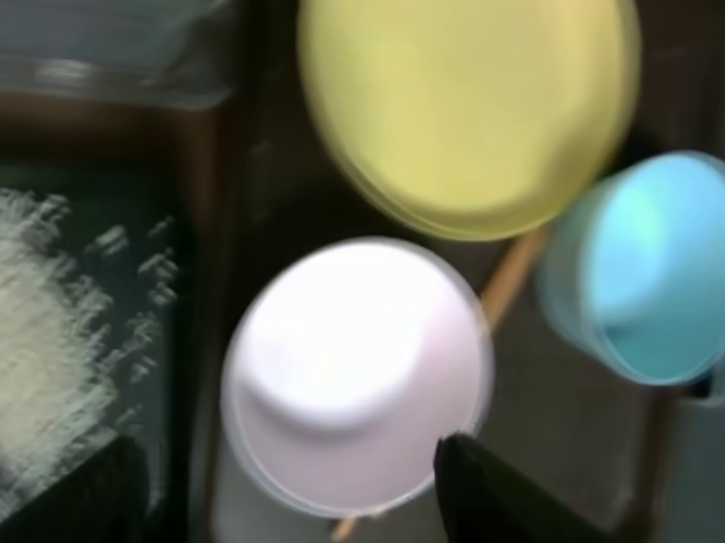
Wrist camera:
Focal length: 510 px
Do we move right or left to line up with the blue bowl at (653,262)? right
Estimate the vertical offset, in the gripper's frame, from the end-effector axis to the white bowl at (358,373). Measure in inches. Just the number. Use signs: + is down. 3.4
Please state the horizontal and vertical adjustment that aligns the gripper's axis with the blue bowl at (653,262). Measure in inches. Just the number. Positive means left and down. [-8.8, 2.0]
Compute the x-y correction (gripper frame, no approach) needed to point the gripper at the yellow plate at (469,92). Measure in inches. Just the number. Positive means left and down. [-3.8, -1.7]
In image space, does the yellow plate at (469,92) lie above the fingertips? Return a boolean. True
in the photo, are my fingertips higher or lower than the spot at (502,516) Higher
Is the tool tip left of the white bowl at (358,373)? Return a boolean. True
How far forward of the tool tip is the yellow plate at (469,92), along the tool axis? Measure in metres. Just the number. 0.215
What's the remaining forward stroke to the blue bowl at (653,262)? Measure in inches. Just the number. 8.2
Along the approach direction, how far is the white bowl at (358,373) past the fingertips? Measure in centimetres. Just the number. 14.5
